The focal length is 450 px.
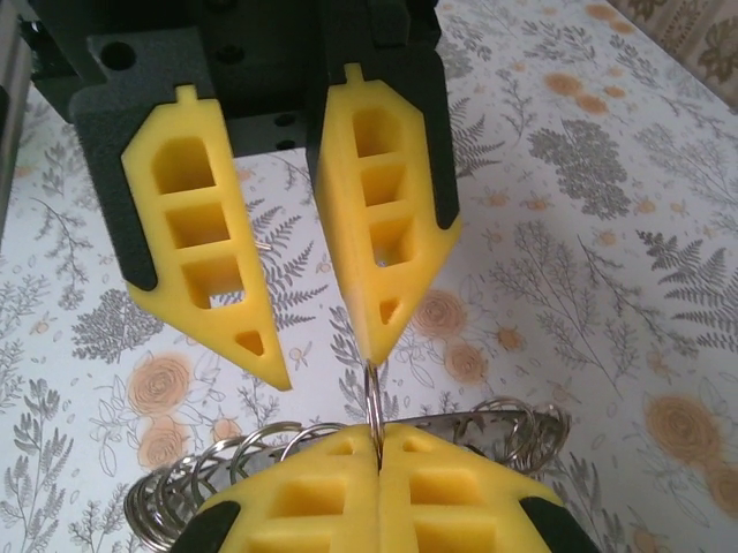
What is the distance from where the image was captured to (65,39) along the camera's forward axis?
0.087 m

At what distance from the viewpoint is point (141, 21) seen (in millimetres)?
88

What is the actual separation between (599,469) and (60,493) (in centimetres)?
31.9

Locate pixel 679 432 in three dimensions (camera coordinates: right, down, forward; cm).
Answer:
(19.7, 10.0, 28.5)

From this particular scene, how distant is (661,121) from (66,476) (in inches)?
23.06

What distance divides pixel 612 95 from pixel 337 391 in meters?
0.433

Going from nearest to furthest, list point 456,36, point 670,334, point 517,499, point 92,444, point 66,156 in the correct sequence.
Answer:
point 517,499, point 92,444, point 670,334, point 66,156, point 456,36

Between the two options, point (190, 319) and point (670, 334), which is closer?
point (190, 319)

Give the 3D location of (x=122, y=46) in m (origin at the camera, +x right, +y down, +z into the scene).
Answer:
(-0.049, -0.045, 0.088)

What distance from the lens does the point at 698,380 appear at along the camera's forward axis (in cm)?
30.5

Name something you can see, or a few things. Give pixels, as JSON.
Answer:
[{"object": "small wire ring", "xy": [375, 403]}]

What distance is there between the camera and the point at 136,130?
0.085 meters

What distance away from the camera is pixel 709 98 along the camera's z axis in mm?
481

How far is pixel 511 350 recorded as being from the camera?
1.029 feet

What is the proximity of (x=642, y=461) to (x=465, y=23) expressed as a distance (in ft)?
1.682

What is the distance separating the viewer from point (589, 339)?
320mm

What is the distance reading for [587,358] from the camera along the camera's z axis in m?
0.312

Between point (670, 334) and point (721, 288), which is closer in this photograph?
point (670, 334)
